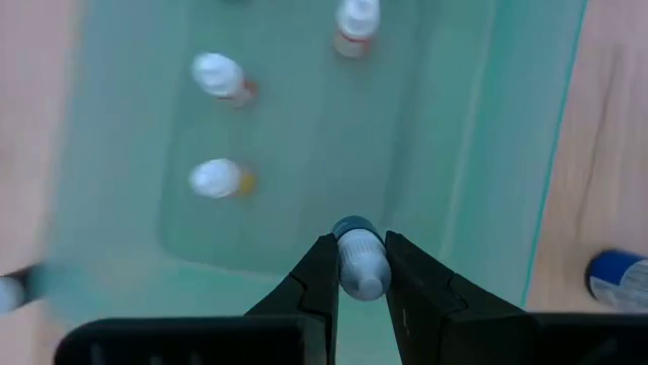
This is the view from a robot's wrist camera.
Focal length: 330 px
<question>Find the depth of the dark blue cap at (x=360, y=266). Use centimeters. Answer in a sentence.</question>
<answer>That's 9.1 cm.</answer>
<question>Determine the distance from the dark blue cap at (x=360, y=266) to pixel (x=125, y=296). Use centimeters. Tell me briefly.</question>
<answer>Close to 17.1 cm.</answer>
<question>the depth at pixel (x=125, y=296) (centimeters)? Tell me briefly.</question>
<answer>Maybe 19.3 cm.</answer>
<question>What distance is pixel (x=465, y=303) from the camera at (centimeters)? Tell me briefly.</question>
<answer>6.0 cm from the camera.</answer>
